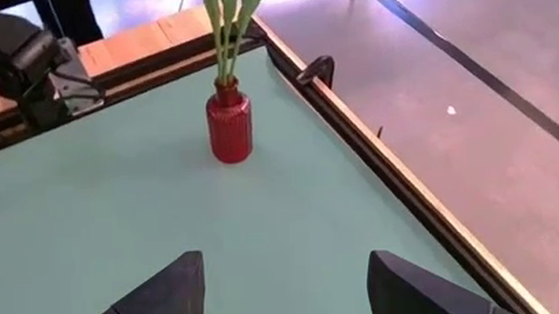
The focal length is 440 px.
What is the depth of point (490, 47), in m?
2.129
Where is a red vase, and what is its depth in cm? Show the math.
Pixel: (228, 104)
Endpoints: (208, 122), (250, 119)
Apparent size = √((250 - 208)² + (122 - 119)²) = 42 px
Physical size ≈ 5.5 cm
Depth = focal length × physical size / apparent size = 440 × 5.5 / 42 = 57.6 cm
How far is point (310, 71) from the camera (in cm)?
70.0
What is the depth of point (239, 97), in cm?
56.8
